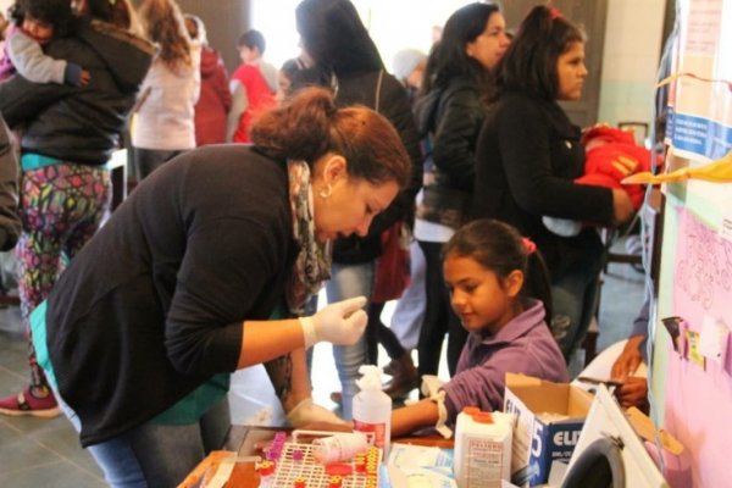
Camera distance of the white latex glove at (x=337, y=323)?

2.61 metres

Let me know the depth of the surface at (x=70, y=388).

2.64 metres

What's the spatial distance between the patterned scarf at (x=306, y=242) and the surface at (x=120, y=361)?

0.43 metres

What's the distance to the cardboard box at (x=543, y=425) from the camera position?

2.35 metres

